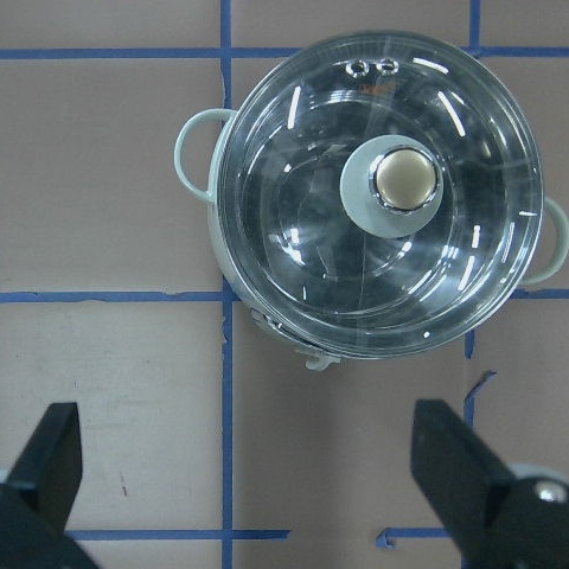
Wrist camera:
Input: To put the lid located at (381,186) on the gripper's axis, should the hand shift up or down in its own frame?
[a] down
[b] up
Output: b
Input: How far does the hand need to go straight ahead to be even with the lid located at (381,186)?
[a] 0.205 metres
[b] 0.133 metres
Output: a
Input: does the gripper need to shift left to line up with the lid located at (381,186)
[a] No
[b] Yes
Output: a
